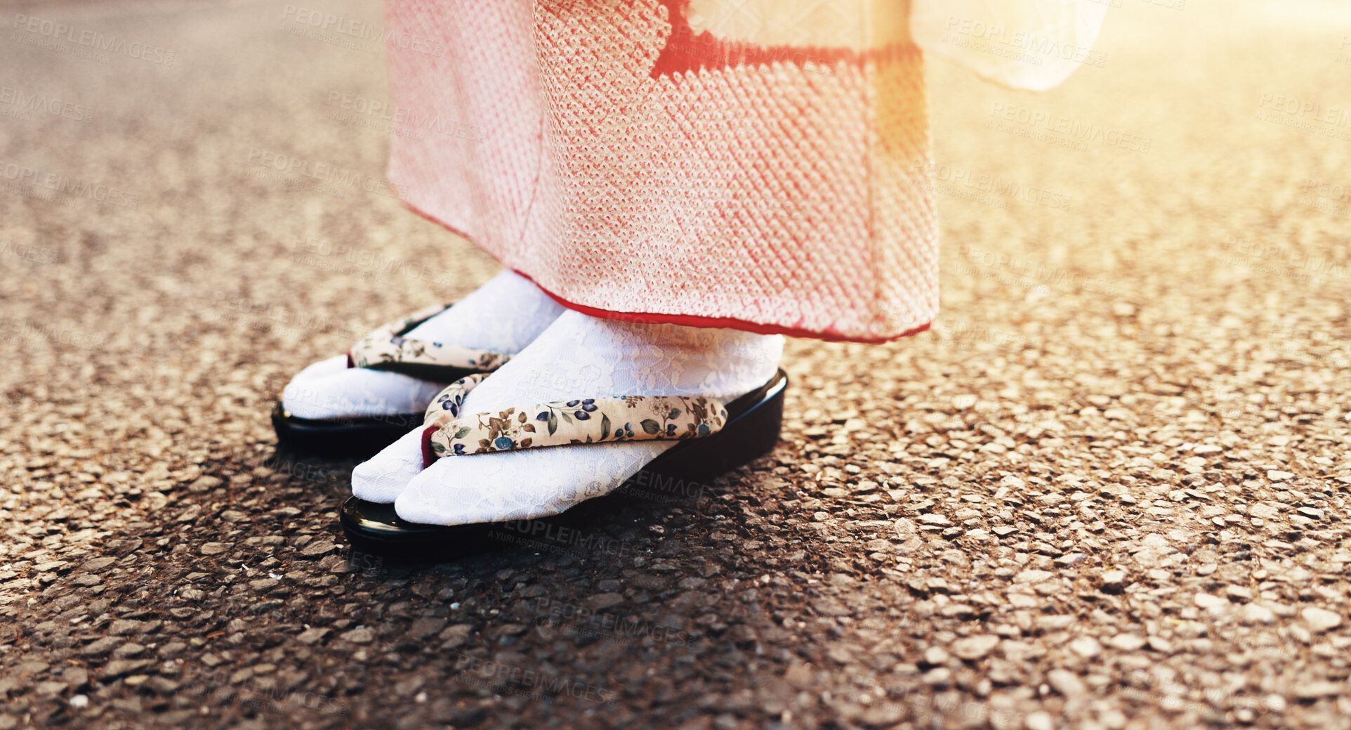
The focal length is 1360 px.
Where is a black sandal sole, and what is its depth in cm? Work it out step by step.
Position in the image: (643, 484)
Opposite edges: (355, 549), (781, 424)
Size in pixels = √((781 − 355)² + (549 − 424)²) = 444 px
Physical size ≈ 21.7 cm
Depth = focal length × physical size ÷ size in pixels = 1360 × 21.7 ÷ 444 = 66.5 cm
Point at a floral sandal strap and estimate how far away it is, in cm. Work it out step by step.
Position in the image: (564, 424)
Opposite edges: (426, 428), (726, 415)
Size in pixels = √((726 − 426)² + (428 − 415)²) = 300 px
Physical size ≈ 13.9 cm
Depth = focal length × physical size ÷ size in pixels = 1360 × 13.9 ÷ 300 = 63.0 cm
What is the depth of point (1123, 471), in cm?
69.6
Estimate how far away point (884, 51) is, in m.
0.54
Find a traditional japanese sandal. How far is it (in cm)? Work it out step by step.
Position in the image: (554, 427)
Opposite edges: (339, 516), (781, 407)
Size in pixels = √((781 − 339)² + (516 − 407)²) = 455 px
Physical size ≈ 21.2 cm
Depth = focal length × physical size ÷ size in pixels = 1360 × 21.2 ÷ 455 = 63.4 cm
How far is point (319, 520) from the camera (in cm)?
68.1
